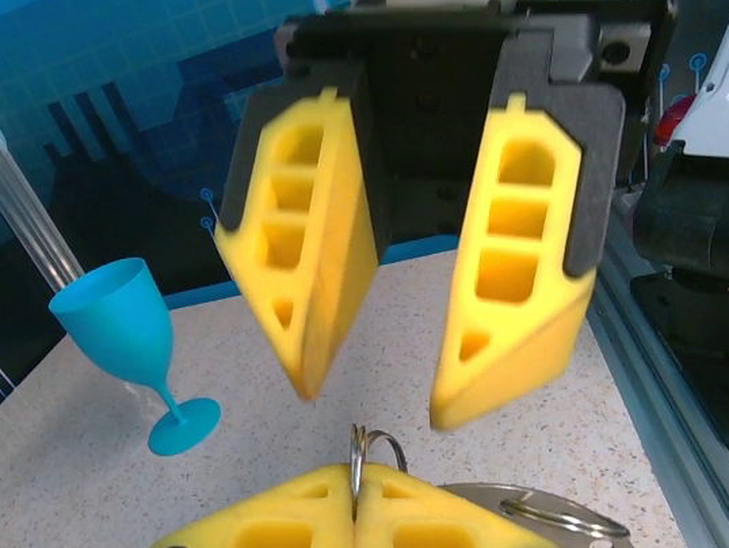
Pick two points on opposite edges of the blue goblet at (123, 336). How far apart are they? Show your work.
Actual size ≈ 18.2 cm
Endpoints: (90, 271), (182, 451)
Apparent size = √((182 − 90)² + (451 − 271)²) = 202 px
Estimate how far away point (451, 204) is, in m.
0.158
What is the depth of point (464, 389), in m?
0.095
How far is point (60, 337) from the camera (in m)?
0.795
